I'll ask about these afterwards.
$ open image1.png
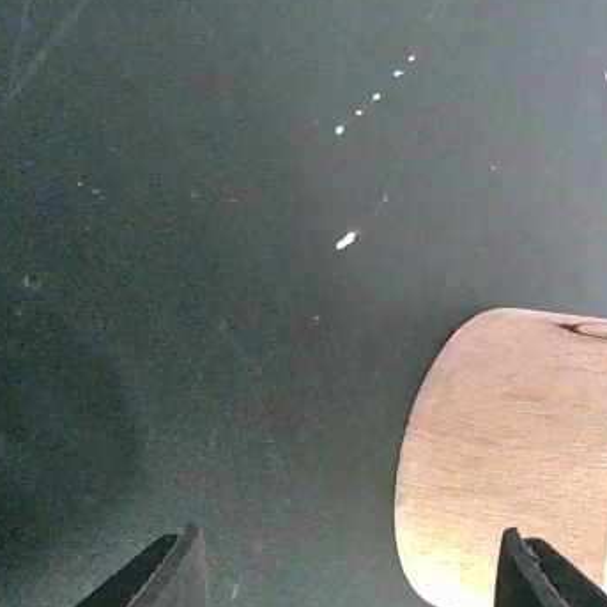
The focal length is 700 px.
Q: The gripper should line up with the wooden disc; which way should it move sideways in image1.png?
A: right
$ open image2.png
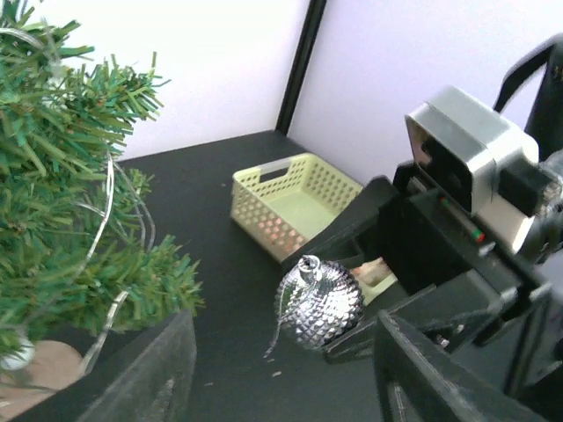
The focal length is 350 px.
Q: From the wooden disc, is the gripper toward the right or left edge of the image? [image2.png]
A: right
